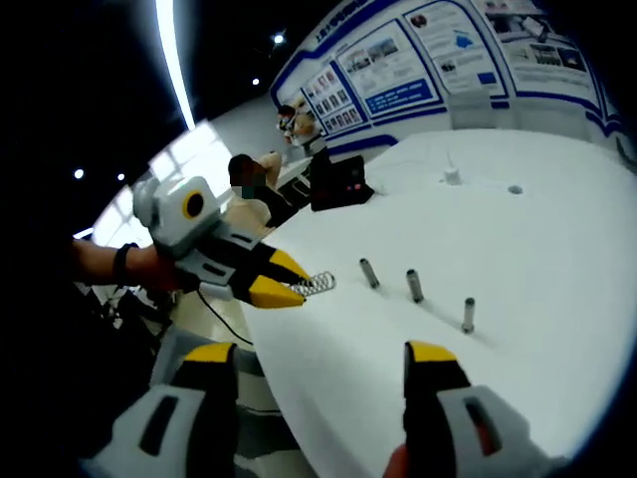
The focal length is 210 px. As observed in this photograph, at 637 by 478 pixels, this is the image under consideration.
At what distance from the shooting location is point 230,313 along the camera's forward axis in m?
1.97

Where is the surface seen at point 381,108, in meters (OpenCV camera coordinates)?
(0.763, -1.770, 2.157)

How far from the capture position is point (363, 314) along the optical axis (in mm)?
298

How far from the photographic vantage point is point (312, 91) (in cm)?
278.8

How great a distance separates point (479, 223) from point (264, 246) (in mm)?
361

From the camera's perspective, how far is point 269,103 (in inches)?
153.11

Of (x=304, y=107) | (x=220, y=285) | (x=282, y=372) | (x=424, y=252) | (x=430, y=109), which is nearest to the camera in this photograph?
(x=220, y=285)

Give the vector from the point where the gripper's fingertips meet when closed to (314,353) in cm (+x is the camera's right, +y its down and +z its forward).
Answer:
(-1.6, 9.6, 15.8)

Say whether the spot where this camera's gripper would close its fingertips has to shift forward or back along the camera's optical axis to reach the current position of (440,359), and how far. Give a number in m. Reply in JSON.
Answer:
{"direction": "back", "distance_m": 0.054}

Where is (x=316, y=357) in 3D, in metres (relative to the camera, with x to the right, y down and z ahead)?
(-0.008, 0.161, 0.276)

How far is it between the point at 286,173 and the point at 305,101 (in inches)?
86.17

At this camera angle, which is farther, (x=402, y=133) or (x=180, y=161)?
(x=180, y=161)

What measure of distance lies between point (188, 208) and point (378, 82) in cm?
269.1

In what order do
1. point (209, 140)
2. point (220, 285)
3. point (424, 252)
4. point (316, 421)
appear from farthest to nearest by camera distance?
1. point (209, 140)
2. point (424, 252)
3. point (316, 421)
4. point (220, 285)

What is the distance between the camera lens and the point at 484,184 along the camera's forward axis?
36.9 cm

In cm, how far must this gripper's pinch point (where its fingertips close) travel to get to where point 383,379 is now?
14.0

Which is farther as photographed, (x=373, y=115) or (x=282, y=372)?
(x=373, y=115)

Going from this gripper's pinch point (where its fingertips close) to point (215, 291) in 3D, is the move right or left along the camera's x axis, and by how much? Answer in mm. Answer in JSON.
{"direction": "left", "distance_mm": 99}

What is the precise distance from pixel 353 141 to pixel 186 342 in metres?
3.48

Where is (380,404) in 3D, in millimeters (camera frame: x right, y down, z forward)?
(66, 176, 178)

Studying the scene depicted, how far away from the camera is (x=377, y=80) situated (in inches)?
72.30

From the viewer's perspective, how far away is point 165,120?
8.767ft

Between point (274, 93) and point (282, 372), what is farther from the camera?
point (274, 93)

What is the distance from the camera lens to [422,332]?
0.23 m

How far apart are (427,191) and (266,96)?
16.333 feet

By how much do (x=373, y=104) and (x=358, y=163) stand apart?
2343 mm

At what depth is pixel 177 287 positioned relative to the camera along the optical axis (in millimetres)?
204
